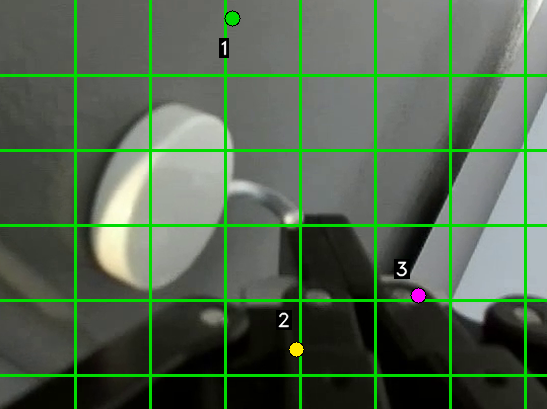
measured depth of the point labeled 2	0.107 m.
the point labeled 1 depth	0.141 m.
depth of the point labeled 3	0.133 m.
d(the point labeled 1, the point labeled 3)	0.061 m.
